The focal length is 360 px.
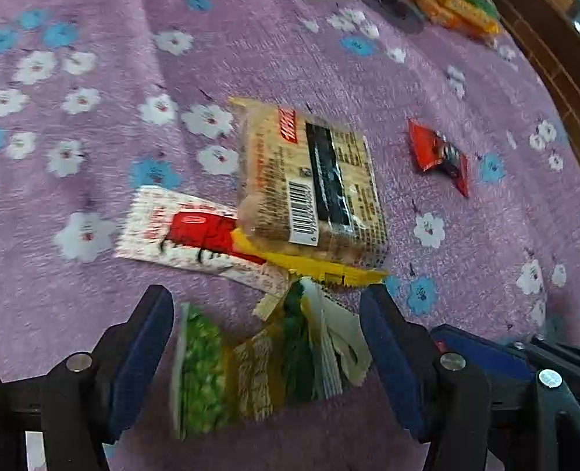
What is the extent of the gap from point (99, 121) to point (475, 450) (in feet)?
0.630

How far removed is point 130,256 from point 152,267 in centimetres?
1.2

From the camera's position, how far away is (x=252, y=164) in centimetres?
14.6

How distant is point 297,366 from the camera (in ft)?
0.409

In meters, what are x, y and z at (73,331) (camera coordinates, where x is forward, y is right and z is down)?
(0.119, -0.084, 0.040)

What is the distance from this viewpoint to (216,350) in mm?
121

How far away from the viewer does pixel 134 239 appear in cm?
13.2

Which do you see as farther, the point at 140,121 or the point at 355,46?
the point at 355,46

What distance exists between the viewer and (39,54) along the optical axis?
0.151 metres

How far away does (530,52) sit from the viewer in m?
0.733

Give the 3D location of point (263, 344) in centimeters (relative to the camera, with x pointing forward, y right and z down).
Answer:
(12.3, -0.9, 3.9)

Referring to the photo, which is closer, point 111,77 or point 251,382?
point 251,382

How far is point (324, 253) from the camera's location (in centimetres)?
14.4

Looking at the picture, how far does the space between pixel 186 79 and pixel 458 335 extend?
19.4 centimetres

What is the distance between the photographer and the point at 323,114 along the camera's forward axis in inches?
8.20

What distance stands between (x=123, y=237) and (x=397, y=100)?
0.206 metres

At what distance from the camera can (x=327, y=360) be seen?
132 millimetres

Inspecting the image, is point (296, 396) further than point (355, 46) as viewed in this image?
No

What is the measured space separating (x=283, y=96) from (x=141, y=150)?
0.299ft

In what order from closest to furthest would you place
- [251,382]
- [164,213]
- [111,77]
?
[251,382] < [164,213] < [111,77]

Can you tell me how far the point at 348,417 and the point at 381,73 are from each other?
0.753 feet

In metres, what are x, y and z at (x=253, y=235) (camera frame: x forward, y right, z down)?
(0.133, -0.014, 0.000)

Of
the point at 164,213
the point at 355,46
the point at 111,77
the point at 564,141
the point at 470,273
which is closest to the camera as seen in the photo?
the point at 164,213
